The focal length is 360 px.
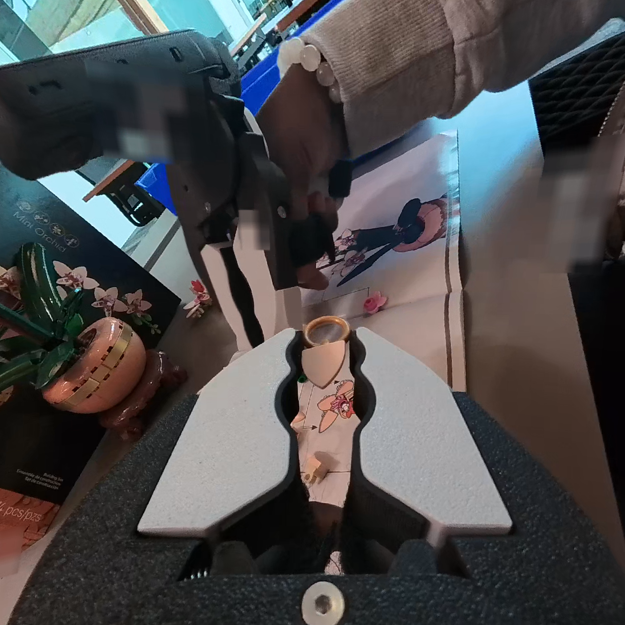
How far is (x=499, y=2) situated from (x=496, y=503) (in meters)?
0.246

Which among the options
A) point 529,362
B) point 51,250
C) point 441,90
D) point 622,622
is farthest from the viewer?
point 51,250

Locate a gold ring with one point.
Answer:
(327, 331)

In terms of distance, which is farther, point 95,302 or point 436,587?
point 95,302

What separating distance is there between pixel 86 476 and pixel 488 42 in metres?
0.420

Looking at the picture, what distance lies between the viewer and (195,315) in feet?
1.218

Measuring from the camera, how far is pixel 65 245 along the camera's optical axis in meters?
0.352

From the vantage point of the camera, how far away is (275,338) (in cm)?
11.9

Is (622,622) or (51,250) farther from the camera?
(51,250)

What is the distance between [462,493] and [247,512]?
0.041m

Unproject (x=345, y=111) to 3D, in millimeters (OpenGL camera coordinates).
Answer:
(19, 113, -223)

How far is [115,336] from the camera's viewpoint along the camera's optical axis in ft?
0.913

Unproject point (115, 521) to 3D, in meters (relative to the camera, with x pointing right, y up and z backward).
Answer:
(-0.036, -0.038, -0.061)

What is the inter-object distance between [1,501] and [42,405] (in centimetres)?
7.5

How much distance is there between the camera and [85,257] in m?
0.362

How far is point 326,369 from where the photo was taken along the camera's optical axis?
0.118 meters

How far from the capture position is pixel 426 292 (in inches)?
8.15

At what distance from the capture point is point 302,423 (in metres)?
0.196
